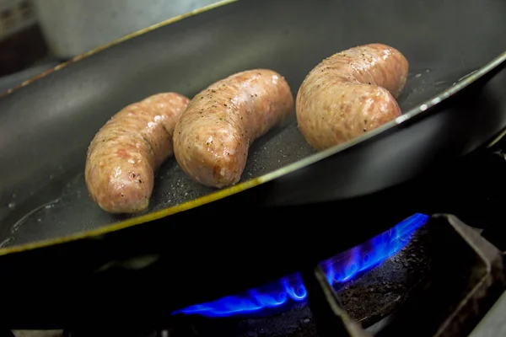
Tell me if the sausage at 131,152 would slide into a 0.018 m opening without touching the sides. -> no
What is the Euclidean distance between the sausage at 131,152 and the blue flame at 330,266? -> 0.135 m
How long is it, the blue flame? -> 0.133 m
